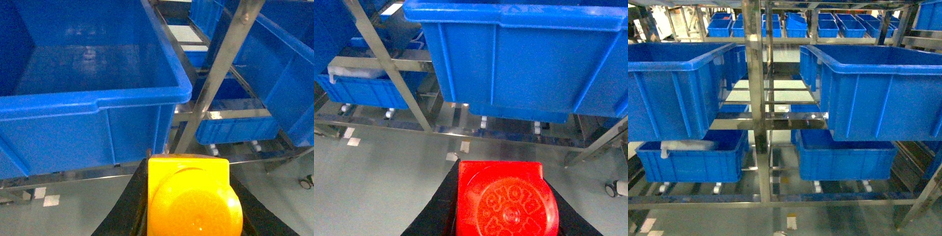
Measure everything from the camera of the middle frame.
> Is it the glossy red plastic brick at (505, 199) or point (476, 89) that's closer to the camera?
Closer: the glossy red plastic brick at (505, 199)
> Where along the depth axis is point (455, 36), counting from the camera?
Roughly 23.9 centimeters.
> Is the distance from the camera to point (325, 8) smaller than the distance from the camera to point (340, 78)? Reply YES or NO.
YES
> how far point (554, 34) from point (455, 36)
Approximately 11.4 centimeters.
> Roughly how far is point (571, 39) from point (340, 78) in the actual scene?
It comes to 89.2 centimeters.
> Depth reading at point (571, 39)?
Its depth is about 22.2 centimeters.
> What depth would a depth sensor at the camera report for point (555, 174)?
Point (555, 174) sits about 93.9 centimeters away.
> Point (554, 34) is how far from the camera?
Looks like 21.9 centimeters.
